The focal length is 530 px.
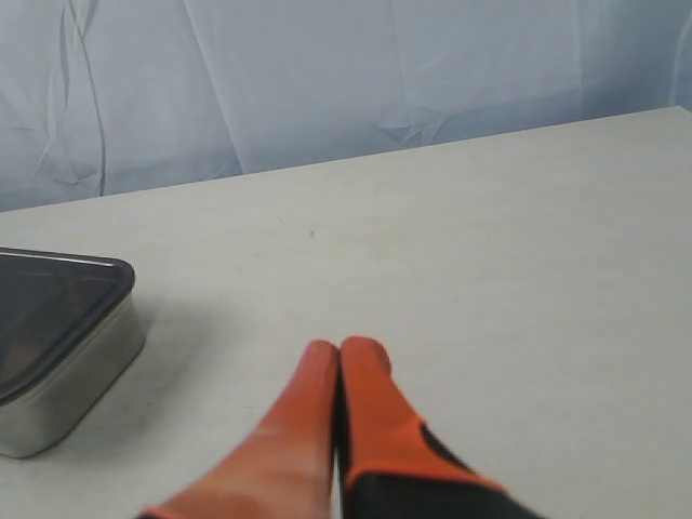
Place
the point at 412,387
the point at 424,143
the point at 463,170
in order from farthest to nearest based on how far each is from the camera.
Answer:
the point at 424,143
the point at 463,170
the point at 412,387

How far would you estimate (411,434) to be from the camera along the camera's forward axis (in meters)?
0.08

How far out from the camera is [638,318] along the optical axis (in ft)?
1.19

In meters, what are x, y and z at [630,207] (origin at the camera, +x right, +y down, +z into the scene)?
(0.254, -0.027, 0.477)

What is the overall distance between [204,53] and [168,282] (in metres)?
0.33

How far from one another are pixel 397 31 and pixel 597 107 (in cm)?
27.6

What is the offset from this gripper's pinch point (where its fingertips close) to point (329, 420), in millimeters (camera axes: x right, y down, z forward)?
(-2, -3, -35)

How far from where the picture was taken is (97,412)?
0.38 m

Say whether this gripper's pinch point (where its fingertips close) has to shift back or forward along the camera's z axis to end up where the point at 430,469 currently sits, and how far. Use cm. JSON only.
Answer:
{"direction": "back", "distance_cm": 5.0}

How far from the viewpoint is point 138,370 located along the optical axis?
406 mm

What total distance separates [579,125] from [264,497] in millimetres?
665

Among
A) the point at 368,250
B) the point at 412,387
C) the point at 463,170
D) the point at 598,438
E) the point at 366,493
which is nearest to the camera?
the point at 366,493

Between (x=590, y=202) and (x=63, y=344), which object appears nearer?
(x=63, y=344)

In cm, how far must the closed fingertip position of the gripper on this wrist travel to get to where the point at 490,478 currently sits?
20.6

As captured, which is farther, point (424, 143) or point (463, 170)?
point (424, 143)

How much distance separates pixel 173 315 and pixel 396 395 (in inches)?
15.69

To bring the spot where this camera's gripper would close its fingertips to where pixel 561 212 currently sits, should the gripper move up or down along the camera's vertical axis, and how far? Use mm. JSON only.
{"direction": "up", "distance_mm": 54}

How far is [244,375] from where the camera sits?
1.249ft

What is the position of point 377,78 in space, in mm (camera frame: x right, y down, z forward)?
(43, -203, 685)

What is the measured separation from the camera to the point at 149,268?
1.740ft

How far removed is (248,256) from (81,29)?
0.40 metres

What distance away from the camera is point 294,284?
463 mm

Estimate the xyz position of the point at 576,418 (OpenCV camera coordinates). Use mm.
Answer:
(133, 104, 307)

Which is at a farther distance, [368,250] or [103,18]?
[103,18]

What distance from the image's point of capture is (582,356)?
0.34 metres

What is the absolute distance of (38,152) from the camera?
768 millimetres

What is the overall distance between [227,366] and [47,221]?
0.41 meters
